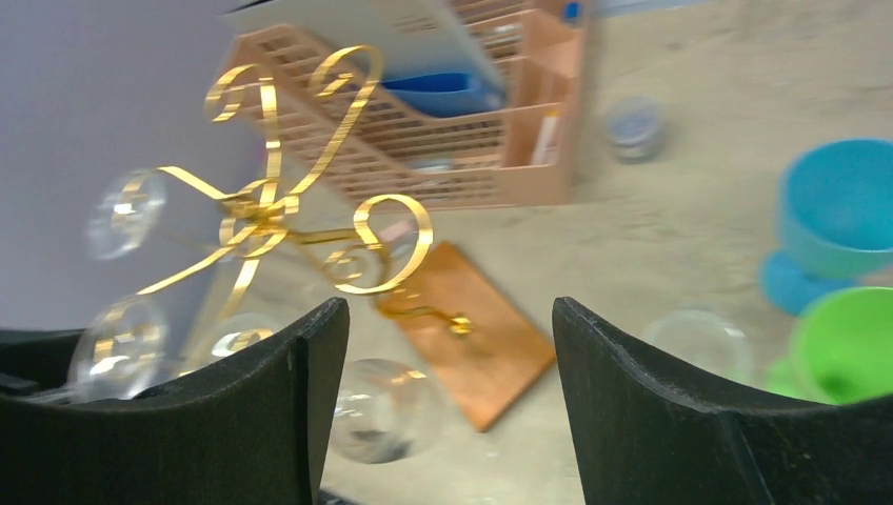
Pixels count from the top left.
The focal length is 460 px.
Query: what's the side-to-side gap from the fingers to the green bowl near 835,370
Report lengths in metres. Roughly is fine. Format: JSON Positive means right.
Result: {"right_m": 0.29}
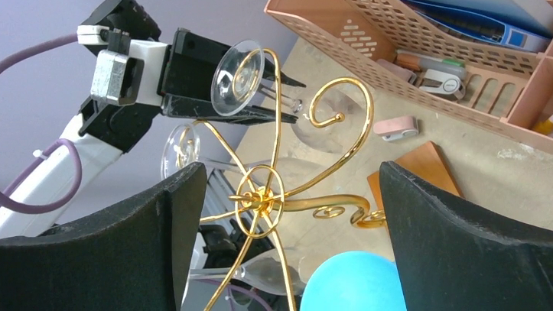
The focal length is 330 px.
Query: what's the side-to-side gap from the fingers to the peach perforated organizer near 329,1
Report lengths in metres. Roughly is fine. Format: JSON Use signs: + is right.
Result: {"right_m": 0.05}
